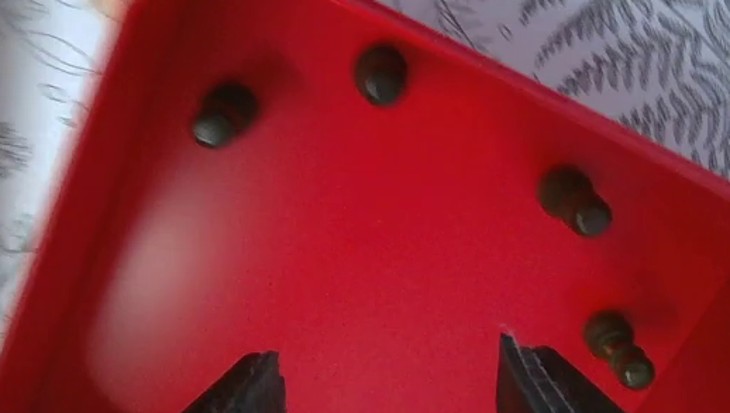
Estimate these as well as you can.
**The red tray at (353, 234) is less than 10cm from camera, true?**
No.

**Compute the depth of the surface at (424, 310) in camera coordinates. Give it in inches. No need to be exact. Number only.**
8

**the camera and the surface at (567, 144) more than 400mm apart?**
No.

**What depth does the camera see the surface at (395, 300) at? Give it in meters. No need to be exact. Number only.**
0.19

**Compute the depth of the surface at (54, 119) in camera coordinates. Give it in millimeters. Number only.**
173

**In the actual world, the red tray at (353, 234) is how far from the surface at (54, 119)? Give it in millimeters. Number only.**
91

